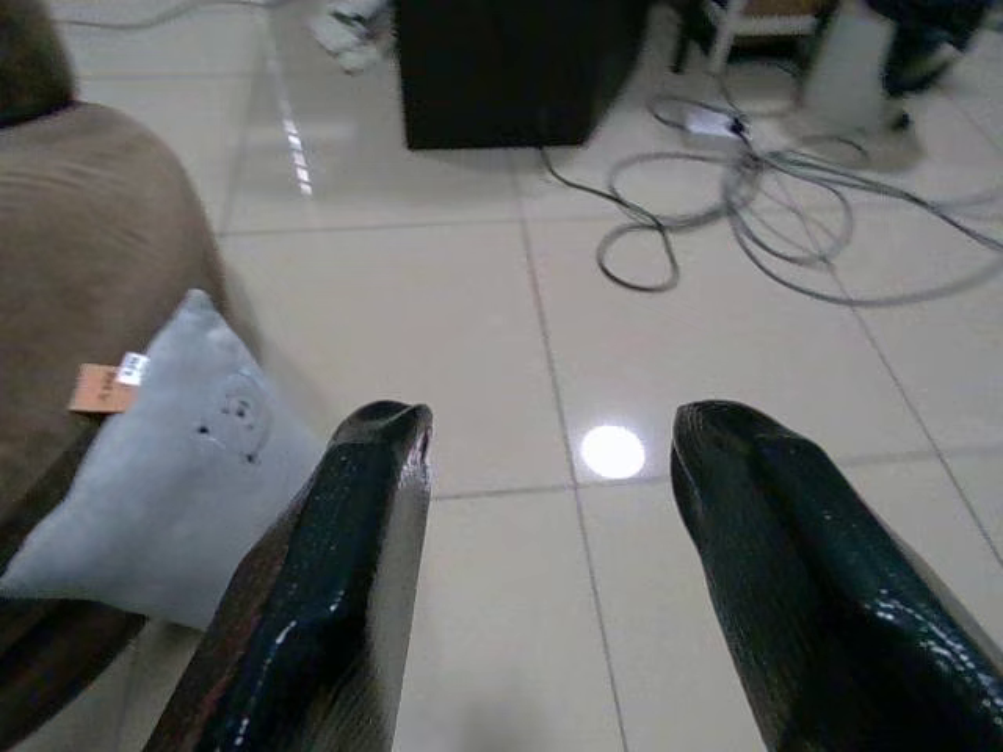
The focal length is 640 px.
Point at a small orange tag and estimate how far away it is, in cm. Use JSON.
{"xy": [104, 386], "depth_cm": 54.4}
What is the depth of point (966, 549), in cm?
85.3
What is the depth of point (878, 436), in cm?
94.3
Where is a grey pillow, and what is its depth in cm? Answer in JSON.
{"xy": [181, 478], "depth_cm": 52.7}
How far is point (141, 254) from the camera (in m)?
0.627
